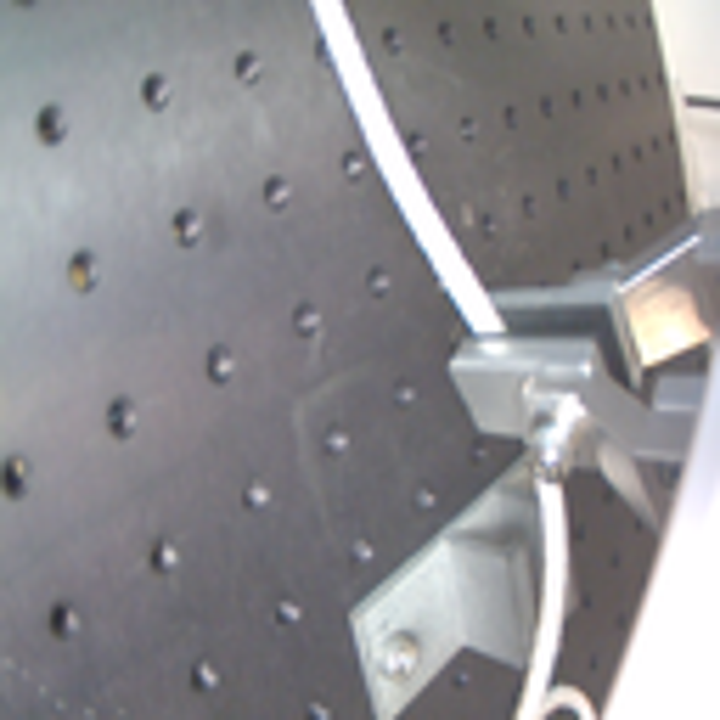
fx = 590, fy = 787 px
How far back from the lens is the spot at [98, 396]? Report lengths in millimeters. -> It's roughly 115 millimeters from the lens.
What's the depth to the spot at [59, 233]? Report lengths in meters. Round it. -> Looks like 0.11 meters.
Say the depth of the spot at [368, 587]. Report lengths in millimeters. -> 157 millimeters from the camera.
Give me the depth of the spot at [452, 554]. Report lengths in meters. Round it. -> Somewhere near 0.17 meters.
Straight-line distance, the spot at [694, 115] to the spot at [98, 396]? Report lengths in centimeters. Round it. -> Just about 40 centimeters.
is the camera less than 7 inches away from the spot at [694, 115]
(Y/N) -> N
